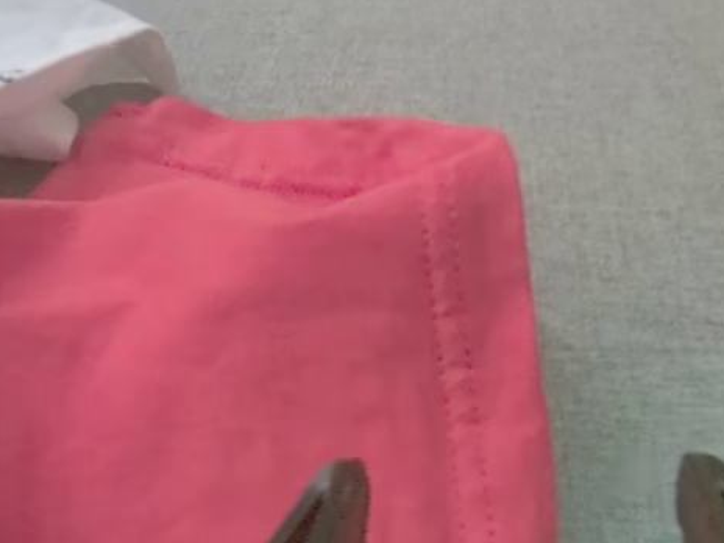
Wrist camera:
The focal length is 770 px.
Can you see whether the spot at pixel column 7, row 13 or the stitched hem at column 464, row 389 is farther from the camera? The spot at pixel column 7, row 13
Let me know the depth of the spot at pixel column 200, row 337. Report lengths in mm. 140 millimetres
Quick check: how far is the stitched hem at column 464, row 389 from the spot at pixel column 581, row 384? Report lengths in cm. 3.3 centimetres
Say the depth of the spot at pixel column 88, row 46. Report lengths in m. 0.206 metres
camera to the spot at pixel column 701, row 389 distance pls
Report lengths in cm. 14.5 centimetres
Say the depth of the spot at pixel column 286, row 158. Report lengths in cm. 19.5 centimetres
